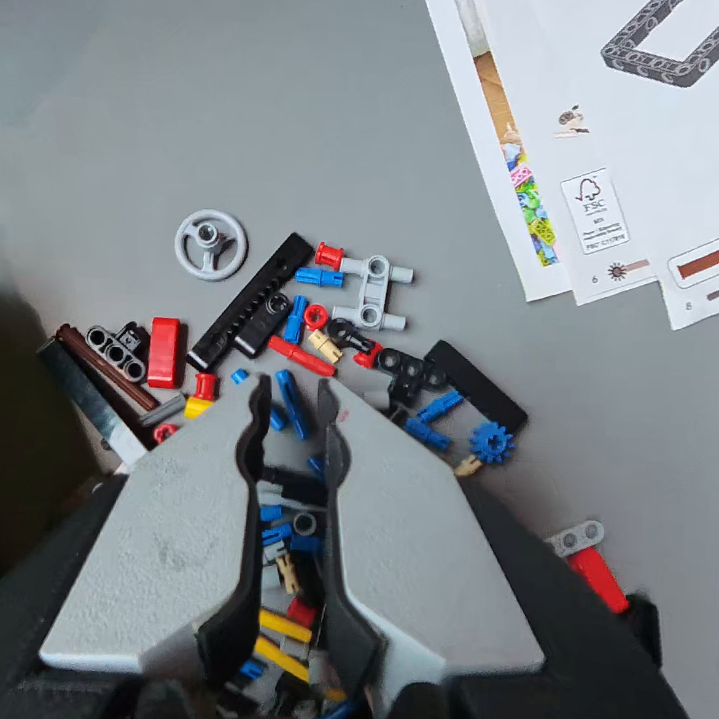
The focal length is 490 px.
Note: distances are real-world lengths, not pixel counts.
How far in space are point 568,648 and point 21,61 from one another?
0.734 feet

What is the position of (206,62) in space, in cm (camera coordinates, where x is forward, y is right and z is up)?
(17.9, -5.5, 9.8)

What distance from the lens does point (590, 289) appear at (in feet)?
0.613

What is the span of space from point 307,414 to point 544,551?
9.8 cm

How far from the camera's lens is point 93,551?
0.230 ft

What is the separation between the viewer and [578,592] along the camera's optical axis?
7.3cm

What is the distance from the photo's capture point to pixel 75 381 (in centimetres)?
14.5

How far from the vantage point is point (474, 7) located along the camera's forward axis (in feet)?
0.645

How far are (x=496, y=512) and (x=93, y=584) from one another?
0.067 m

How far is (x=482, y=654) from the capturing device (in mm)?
62

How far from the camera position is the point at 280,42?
0.605 feet

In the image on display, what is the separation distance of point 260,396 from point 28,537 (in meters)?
0.101

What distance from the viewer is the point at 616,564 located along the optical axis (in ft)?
0.568

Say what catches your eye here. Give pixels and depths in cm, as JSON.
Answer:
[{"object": "blue pin", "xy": [291, 403], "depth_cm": 16.0}, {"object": "grey steering wheel", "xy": [211, 245], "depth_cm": 15.9}]

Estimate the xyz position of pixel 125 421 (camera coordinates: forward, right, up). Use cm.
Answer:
(15.4, -7.9, -2.2)
